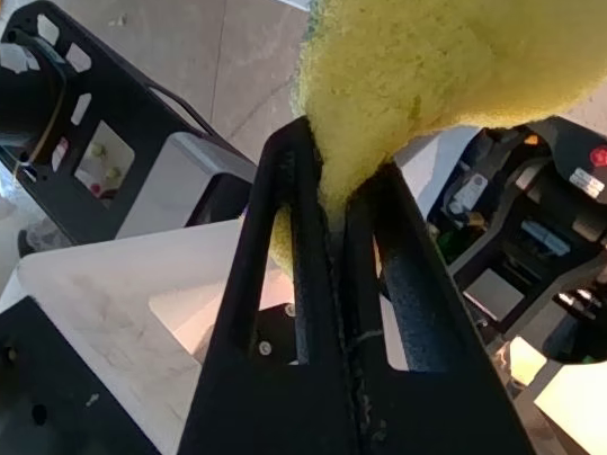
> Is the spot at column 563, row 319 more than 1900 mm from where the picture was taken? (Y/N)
N.
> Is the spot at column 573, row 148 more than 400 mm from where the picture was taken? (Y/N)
Y.
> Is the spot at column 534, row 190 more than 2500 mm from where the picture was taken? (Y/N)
N.
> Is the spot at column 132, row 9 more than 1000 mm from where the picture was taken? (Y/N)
Y.
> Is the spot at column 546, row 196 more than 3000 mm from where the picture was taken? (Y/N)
N.
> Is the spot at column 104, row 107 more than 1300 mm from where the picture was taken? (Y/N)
N.
